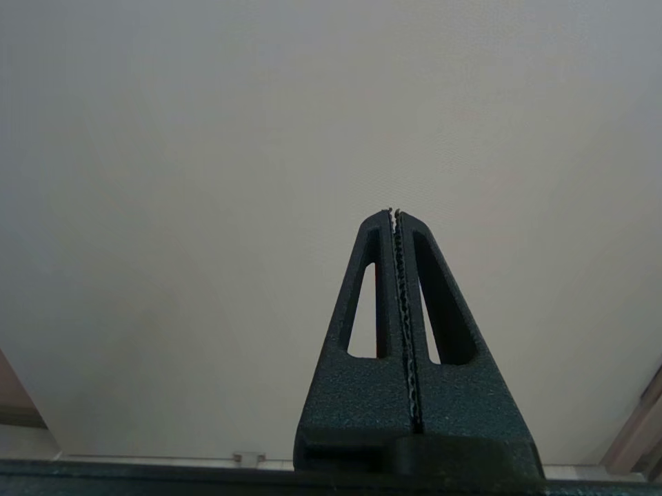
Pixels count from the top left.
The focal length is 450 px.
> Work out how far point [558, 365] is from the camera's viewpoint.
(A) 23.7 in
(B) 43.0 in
A
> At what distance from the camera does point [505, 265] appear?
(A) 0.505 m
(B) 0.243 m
A
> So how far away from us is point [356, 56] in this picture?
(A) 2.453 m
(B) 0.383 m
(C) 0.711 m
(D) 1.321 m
B
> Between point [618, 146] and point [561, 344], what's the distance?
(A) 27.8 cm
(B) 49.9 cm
A
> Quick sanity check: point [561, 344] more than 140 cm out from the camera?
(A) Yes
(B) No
B
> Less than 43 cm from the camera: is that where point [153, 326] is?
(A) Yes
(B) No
B
